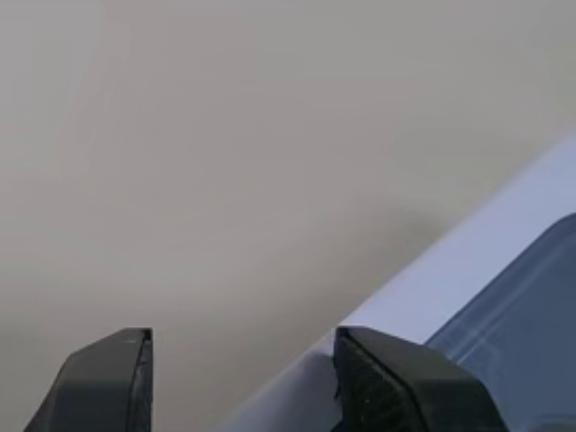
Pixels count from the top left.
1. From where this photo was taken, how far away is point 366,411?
Its depth is about 9 centimeters.
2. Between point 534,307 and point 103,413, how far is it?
Somewhere around 7 centimeters.
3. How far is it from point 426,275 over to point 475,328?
Looks like 1 centimeter.
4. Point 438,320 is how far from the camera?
Point 438,320 sits about 11 centimeters away.
